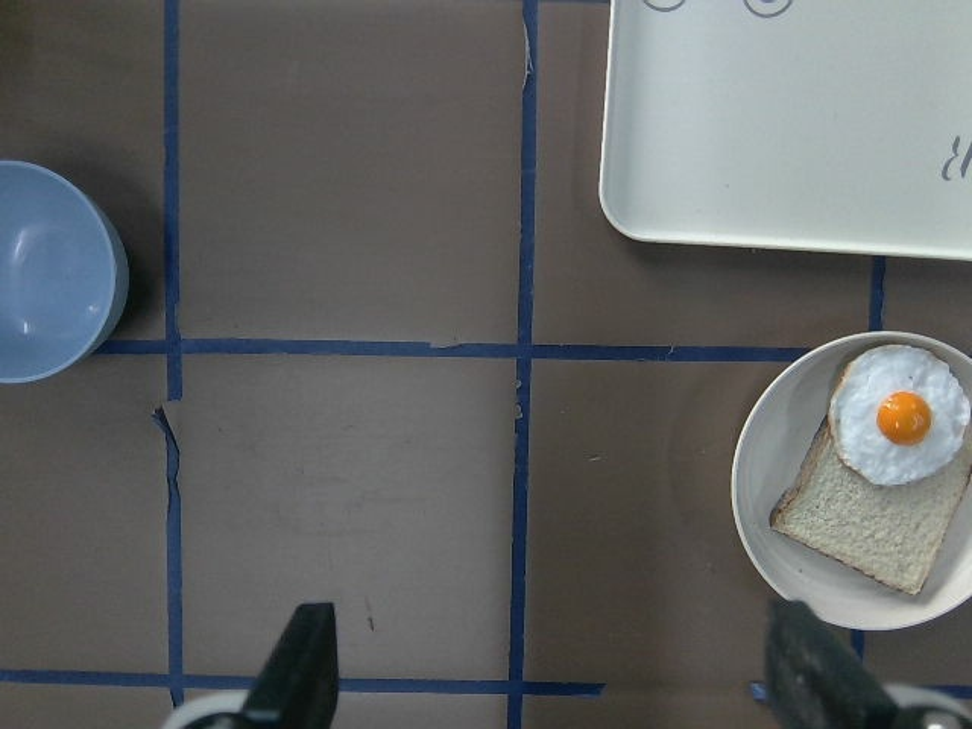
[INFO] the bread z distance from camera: 46.9 centimetres
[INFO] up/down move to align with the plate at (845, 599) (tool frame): 13.5 centimetres down
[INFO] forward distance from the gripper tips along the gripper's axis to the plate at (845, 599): 30.5 centimetres
